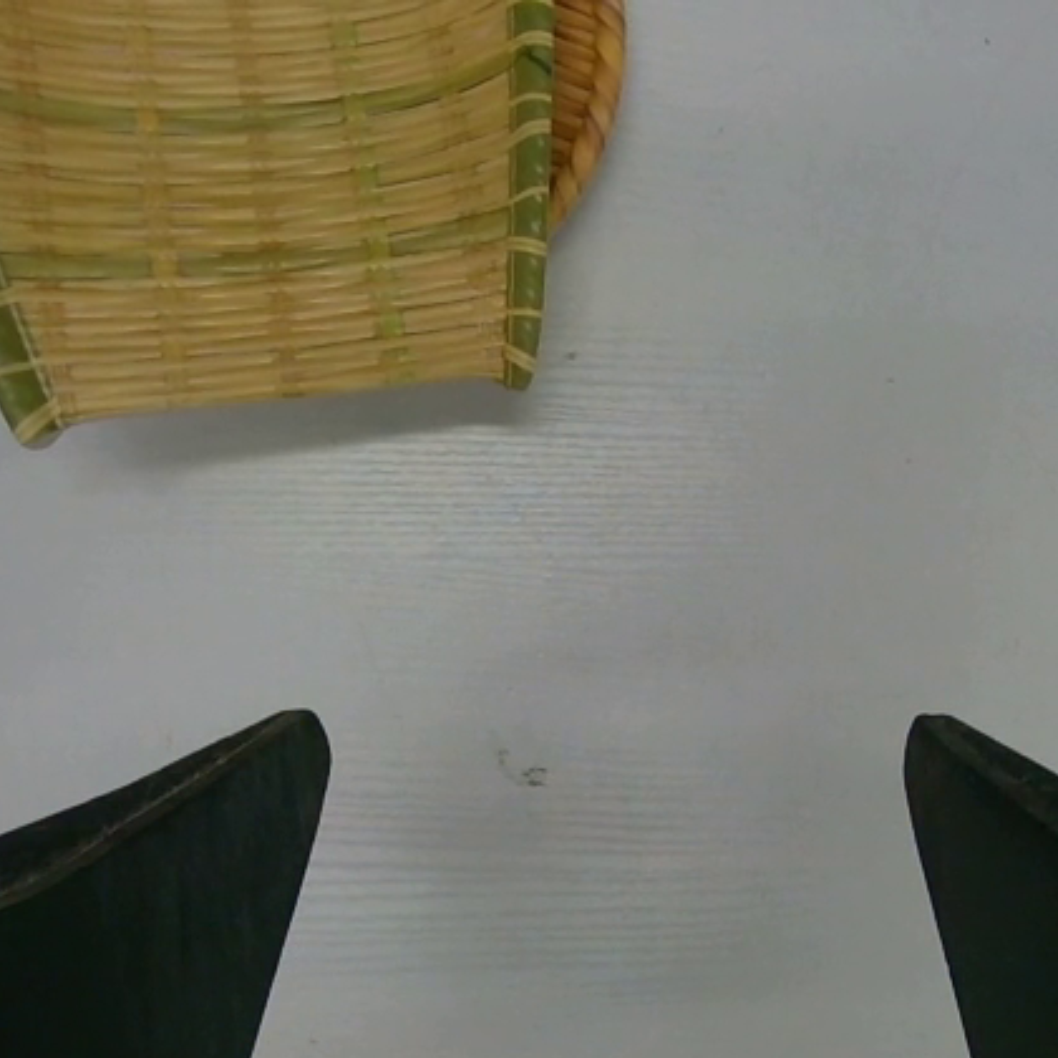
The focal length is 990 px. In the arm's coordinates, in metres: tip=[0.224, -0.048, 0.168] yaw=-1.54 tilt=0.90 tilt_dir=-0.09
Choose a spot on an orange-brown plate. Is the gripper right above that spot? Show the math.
Orange-brown plate: at (590, 104)
Spot straight below the gripper: (558, 677)
Offset right in the image ≈ 0.006 m
Offset up in the image ≈ 0.163 m
Image right, in the arm's axes = (cos(yaw), sin(yaw)) = (cos(-1.54), sin(-1.54)) = (0.031, -1.000)
Image up, in the arm's axes = (-sin(yaw), cos(yaw)) = (1.000, 0.031)
Move = offset right × image right + offset up × image up = 0.006 × (0.031, -1.000) + 0.163 × (1.000, 0.031) = (0.163, -0.001) m
Goal = tip + move = (0.224, -0.048) + (0.163, -0.001) = (0.387, -0.049) m
Distance to move = √(0.163² + (-0.001)²) = 0.163 m
Lined up (within 0.02 m)? 0.163 ≥ 0.02, so no
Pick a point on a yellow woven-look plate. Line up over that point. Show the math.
Yellow woven-look plate: at (238, 205)
Spot straight below the gripper: (558, 677)
Offset right in the image ≈ -0.086 m
Offset up in the image ≈ 0.124 m
Image right, in the arm's axes = (cos(yaw), sin(yaw)) = (cos(-1.54), sin(-1.54)) = (0.031, -1.000)
Image up, in the arm's axes = (-sin(yaw), cos(yaw)) = (1.000, 0.031)
Move = offset right × image right + offset up × image up = -0.086 × (0.031, -1.000) + 0.124 × (1.000, 0.031) = (0.121, 0.090) m
Goal = tip + move = (0.224, -0.048) + (0.121, 0.090) = (0.345, 0.042) m
Distance to move = √(0.121² + 0.090²) = 0.151 m
Lined up already (within 0.02 m)? 0.151 ≥ 0.02, so no
